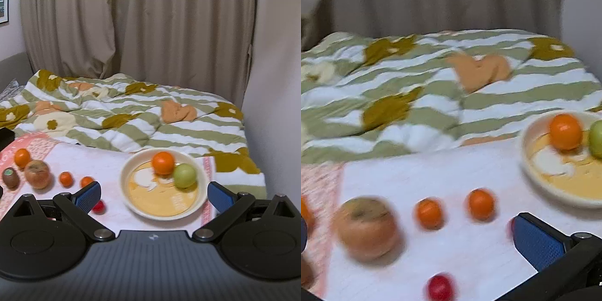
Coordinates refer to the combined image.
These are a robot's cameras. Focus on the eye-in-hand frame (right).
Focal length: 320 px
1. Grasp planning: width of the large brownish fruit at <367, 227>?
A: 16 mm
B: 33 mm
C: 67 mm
C
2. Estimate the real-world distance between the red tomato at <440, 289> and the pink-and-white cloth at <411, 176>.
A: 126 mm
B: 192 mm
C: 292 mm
B
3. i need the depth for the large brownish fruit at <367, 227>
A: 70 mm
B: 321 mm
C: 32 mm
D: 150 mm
B
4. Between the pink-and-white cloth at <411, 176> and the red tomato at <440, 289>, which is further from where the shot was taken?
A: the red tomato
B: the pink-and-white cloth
B
